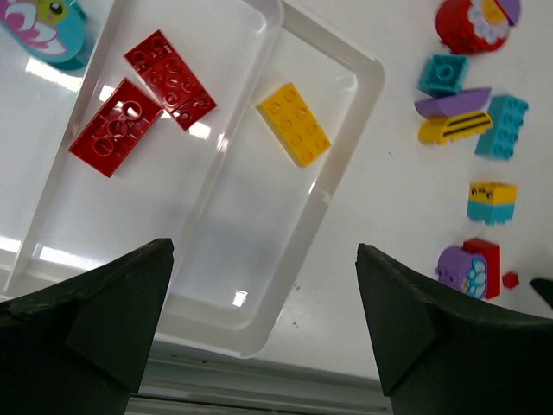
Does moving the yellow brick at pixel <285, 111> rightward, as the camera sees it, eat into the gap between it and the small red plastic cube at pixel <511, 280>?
yes

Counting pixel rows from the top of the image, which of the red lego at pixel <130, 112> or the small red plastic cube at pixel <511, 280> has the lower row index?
the red lego

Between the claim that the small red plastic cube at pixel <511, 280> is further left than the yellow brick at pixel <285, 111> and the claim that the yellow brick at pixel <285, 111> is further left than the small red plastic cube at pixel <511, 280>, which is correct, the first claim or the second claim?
the second claim

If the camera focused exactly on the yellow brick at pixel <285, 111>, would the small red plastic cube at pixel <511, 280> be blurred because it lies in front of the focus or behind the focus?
behind the focus

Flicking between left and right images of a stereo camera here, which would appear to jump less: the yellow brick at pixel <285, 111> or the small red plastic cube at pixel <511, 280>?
the small red plastic cube

